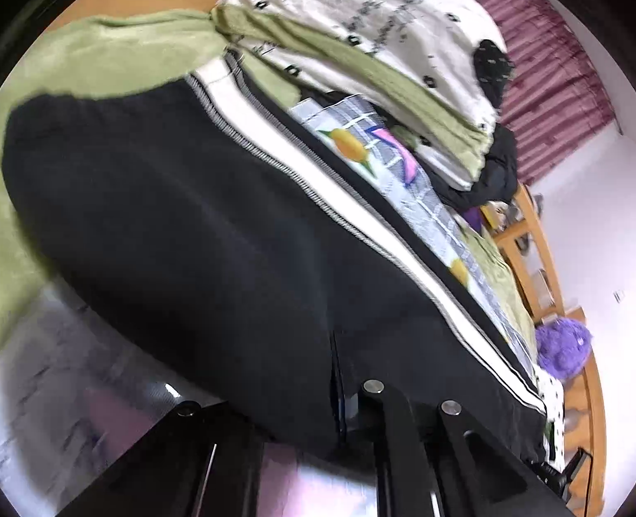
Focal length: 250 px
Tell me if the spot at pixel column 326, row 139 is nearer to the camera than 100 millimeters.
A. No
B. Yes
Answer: A
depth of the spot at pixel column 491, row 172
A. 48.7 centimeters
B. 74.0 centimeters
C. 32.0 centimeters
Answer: A
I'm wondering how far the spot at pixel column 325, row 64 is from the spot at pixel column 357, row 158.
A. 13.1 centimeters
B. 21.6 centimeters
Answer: B
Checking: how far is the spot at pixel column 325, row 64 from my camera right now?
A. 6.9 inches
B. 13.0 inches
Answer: B
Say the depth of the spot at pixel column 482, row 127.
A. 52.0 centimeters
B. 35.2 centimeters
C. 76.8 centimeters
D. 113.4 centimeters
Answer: B
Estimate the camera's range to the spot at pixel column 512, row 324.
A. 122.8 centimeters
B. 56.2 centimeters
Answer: B
